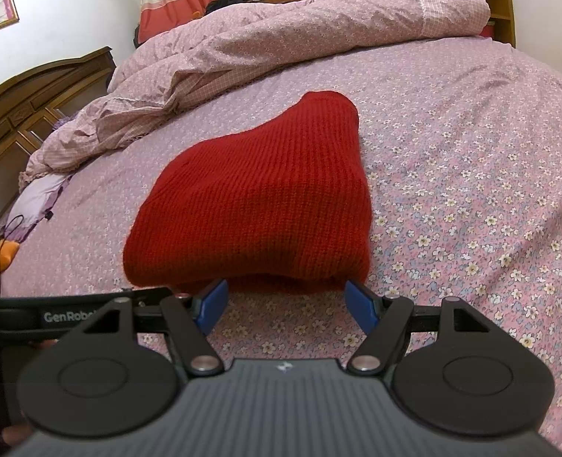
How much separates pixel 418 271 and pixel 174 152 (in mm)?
525

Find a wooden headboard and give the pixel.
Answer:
(41, 96)

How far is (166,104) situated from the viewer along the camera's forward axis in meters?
0.691

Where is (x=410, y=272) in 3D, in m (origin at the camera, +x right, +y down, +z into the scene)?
(0.104, 0.036, 0.204)

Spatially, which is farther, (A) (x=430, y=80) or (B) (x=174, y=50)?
(B) (x=174, y=50)

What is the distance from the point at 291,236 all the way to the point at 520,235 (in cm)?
20.2

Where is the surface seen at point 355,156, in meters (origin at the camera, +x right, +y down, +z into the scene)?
(0.063, -0.062, 0.224)

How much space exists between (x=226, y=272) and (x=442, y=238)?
179mm

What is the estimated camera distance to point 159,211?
22.4 centimetres

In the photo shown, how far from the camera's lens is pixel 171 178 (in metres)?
0.254

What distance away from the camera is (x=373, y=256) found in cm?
22.6

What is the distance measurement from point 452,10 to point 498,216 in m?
0.757

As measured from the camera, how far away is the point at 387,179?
0.902 feet

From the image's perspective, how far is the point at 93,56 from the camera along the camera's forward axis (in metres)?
1.420

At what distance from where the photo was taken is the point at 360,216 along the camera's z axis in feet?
0.610

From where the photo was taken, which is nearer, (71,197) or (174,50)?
(71,197)

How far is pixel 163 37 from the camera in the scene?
1061 millimetres

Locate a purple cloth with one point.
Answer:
(37, 200)
